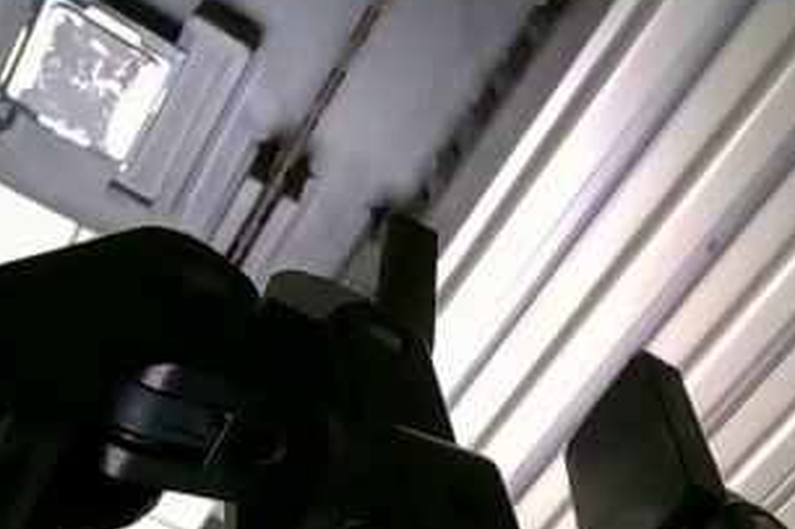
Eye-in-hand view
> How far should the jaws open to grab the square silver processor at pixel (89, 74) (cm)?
Edge to edge, the square silver processor at pixel (89, 74) spans 3.7 centimeters.
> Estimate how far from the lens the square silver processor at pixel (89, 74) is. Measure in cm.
In this image, the depth of the square silver processor at pixel (89, 74) is roughly 25.9 centimeters.
